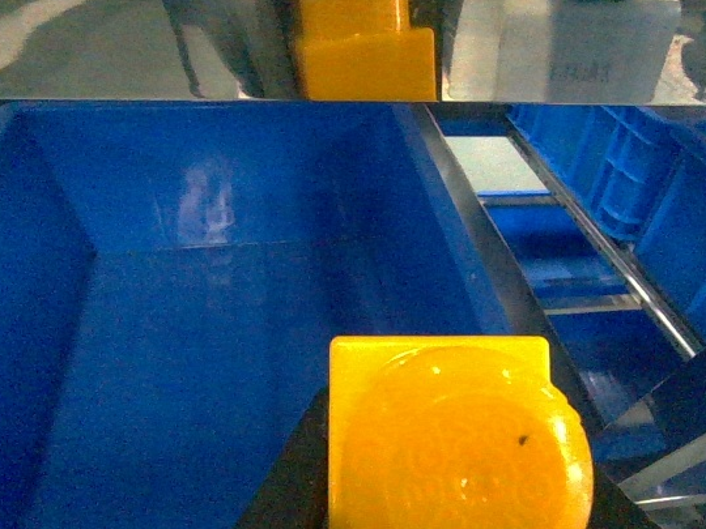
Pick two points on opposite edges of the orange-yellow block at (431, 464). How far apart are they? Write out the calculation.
Real size ≈ 3.3 cm
Edges: (330, 464), (591, 464)
Size in pixels = 591 - 330 = 261 px
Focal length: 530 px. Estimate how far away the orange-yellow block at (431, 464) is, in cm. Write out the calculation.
Depth = focal length * real size / size in pixels = 530 * 3.3 / 261 = 6.7 cm
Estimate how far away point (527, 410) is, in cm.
6.4
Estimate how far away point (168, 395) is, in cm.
46.2
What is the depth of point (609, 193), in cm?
67.4
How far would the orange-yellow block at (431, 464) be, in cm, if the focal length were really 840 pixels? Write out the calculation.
Depth = focal length * real size / size in pixels = 840 * 3.3 / 261 = 10.6 cm
